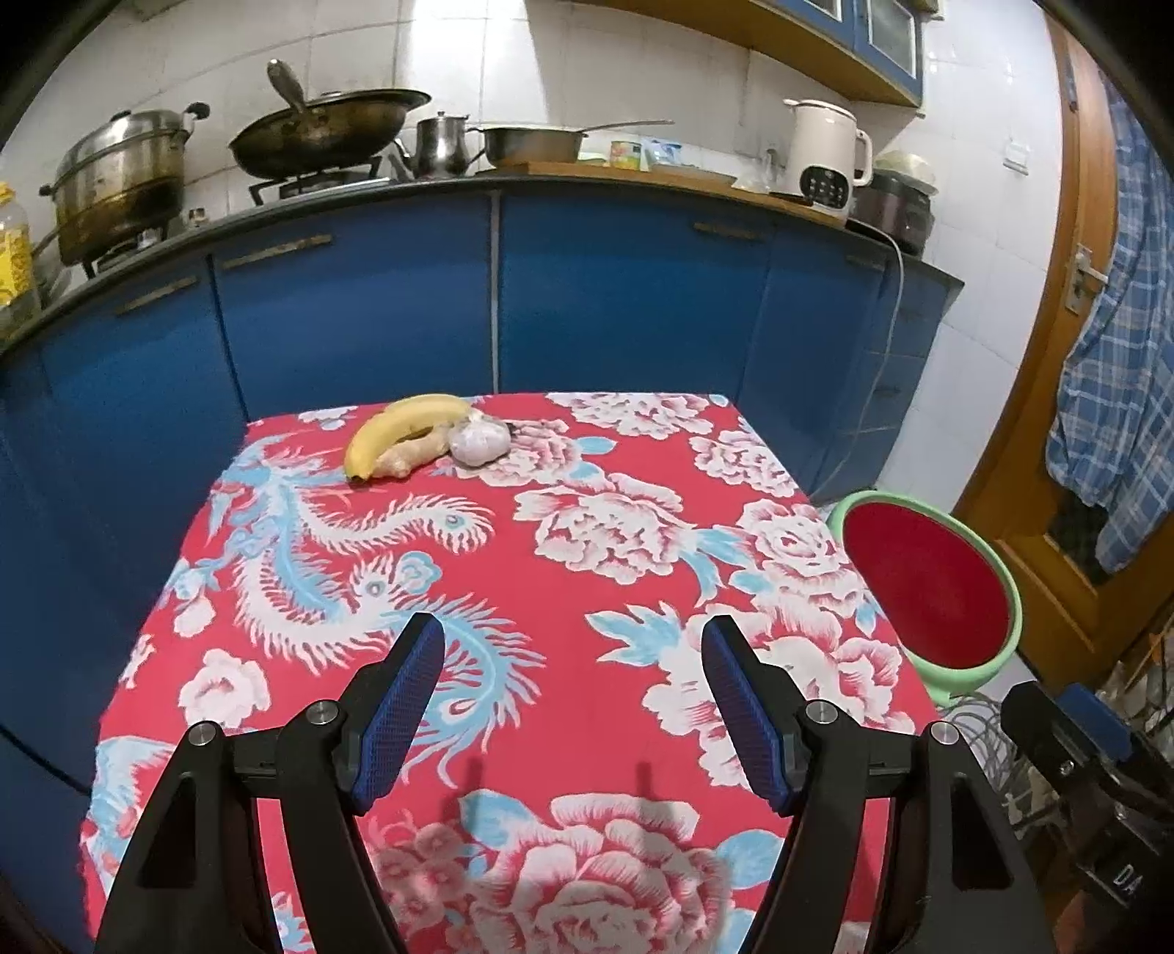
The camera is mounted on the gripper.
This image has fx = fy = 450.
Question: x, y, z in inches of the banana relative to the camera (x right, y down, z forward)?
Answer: (-6.1, -3.2, 15.9)

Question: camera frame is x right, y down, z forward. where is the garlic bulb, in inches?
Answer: (-3.2, -2.1, 14.6)

